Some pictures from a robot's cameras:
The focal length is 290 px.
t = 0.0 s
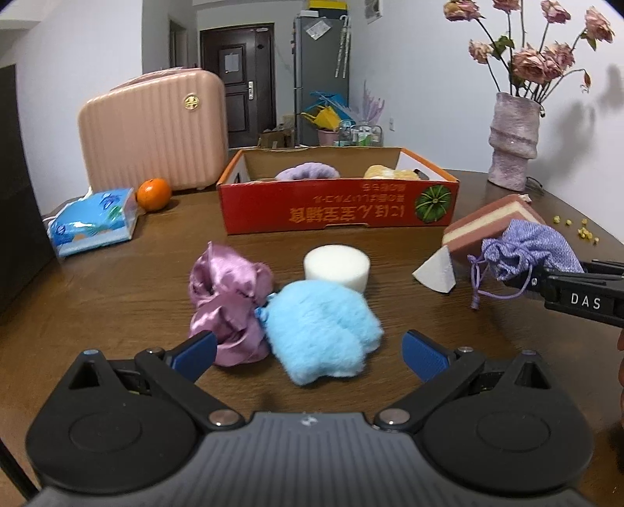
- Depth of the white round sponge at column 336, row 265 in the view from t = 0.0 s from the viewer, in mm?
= 258
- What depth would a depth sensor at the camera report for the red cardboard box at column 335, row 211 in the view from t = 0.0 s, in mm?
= 370
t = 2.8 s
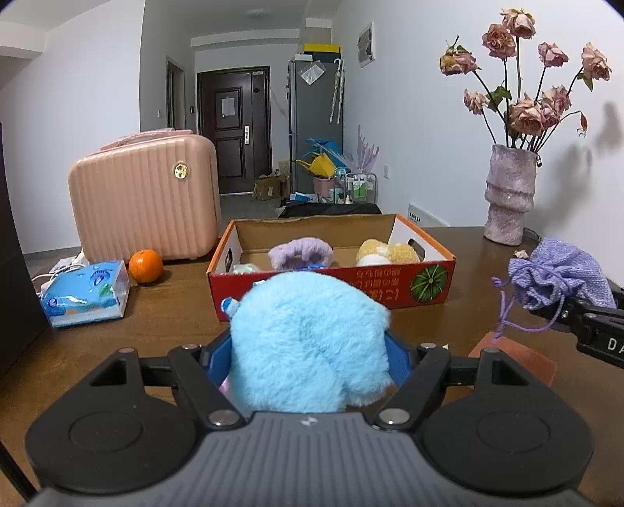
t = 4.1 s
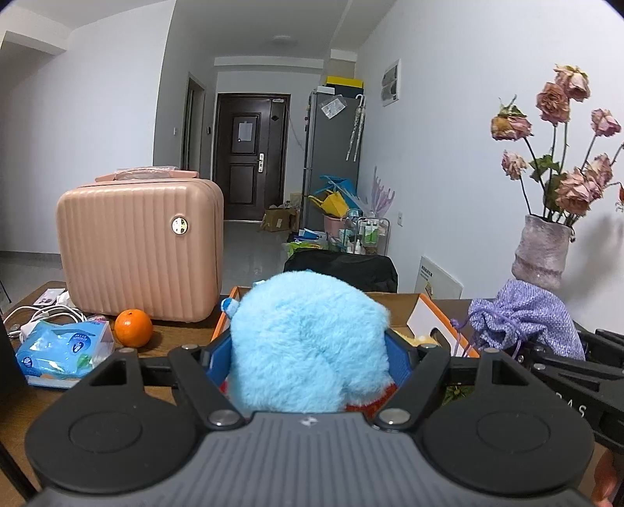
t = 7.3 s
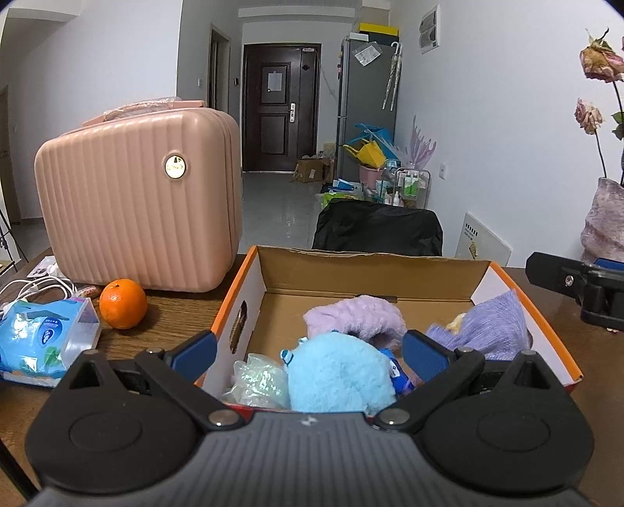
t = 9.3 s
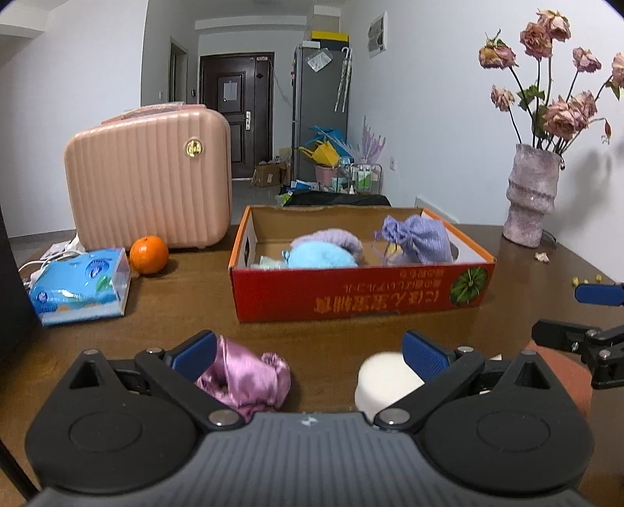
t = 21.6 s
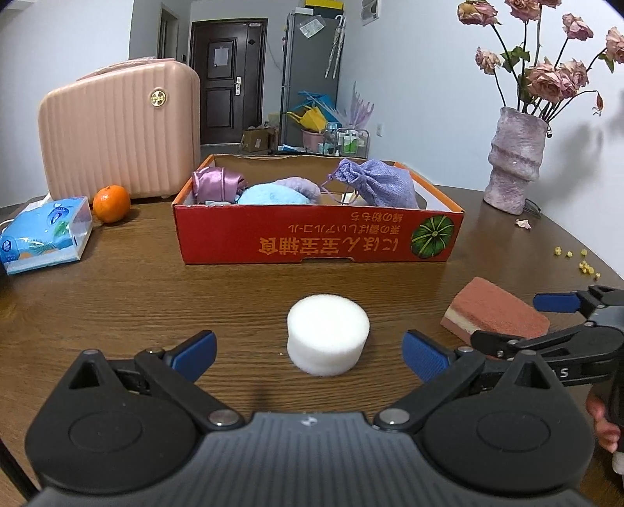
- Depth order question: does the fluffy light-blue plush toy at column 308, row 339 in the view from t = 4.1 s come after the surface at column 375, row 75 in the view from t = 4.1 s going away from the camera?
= no
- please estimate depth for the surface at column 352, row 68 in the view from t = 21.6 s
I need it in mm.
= 2132
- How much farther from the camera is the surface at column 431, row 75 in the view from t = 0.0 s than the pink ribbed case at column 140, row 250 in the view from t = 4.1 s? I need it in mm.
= 782
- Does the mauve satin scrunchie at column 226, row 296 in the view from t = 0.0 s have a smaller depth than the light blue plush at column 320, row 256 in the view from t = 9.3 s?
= yes
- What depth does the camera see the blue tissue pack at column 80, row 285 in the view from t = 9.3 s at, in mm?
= 275
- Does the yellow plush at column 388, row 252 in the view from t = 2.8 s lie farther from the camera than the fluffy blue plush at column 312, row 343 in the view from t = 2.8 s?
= yes
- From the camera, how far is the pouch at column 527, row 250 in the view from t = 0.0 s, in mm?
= 163
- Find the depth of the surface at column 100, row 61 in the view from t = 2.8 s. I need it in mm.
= 1714
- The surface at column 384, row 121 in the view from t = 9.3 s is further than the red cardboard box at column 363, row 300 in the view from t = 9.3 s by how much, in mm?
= 1567
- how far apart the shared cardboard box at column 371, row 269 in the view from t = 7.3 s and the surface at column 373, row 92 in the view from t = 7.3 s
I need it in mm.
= 2656
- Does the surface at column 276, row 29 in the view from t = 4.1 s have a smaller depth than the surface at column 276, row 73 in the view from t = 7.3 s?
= yes
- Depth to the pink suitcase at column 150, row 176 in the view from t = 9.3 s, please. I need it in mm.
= 397
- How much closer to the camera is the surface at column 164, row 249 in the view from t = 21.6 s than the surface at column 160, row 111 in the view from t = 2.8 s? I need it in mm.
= 2288
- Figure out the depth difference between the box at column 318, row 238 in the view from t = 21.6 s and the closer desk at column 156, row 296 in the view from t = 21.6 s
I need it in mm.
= 49
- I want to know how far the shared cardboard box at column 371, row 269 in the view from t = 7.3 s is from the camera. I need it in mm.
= 364
